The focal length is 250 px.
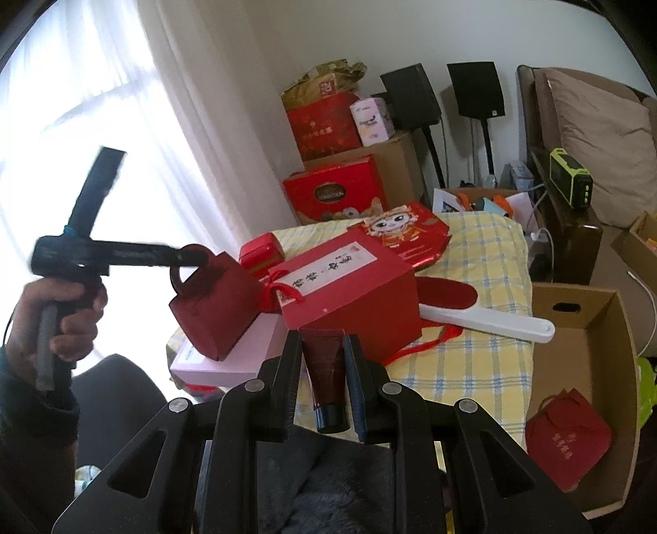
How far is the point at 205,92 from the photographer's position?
0.514 meters

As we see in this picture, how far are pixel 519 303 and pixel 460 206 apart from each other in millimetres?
594

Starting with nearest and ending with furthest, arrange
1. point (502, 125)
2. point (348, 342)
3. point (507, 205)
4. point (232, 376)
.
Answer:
point (348, 342), point (232, 376), point (507, 205), point (502, 125)

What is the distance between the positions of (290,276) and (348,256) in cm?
6.4

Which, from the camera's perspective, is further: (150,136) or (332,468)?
(150,136)

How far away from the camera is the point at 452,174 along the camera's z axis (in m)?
1.011

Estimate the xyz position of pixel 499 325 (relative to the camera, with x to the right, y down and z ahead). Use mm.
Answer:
(182, 54, 209)

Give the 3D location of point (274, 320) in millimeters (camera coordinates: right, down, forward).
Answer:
(-57, 59, 306)

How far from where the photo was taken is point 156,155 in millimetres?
502

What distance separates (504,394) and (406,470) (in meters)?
0.202

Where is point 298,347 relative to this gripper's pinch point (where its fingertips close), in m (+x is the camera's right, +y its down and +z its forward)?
(-0.011, -0.004, -0.022)

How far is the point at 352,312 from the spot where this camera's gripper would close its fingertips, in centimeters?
8.1

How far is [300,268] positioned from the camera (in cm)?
27.2

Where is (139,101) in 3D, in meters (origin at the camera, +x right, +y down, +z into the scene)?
(-0.472, -0.444, 0.414)

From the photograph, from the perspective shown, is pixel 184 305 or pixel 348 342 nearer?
pixel 348 342

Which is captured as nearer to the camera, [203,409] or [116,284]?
[203,409]

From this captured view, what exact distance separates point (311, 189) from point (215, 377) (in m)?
0.706

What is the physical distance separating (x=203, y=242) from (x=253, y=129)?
0.370m

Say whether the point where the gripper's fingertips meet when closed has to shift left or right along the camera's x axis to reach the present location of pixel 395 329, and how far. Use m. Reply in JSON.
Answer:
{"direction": "right", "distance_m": 0.071}

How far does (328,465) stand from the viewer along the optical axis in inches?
11.67

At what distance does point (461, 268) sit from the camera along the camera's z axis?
1.030ft

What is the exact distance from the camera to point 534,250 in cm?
45.5

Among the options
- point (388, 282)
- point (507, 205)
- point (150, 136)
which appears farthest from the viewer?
point (507, 205)

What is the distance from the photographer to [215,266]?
0.905ft

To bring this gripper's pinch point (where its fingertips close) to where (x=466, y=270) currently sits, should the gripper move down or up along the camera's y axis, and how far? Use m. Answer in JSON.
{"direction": "up", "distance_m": 0.040}

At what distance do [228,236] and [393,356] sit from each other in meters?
0.597

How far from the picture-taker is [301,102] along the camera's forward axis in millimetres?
751
